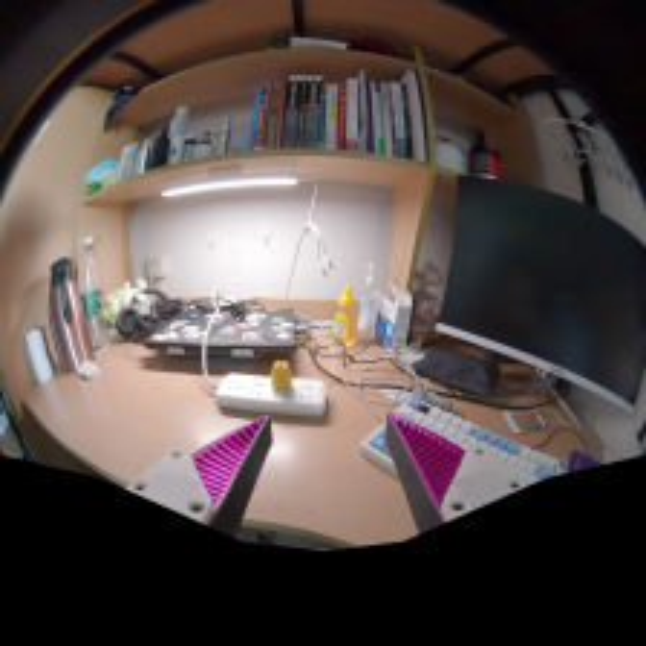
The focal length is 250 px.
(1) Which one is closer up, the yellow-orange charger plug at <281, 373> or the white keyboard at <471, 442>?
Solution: The white keyboard.
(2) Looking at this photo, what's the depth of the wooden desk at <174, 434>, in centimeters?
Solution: 30.4cm.
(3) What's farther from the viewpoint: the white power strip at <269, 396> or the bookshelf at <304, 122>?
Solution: The bookshelf.
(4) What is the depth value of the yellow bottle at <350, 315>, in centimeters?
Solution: 62.7cm.
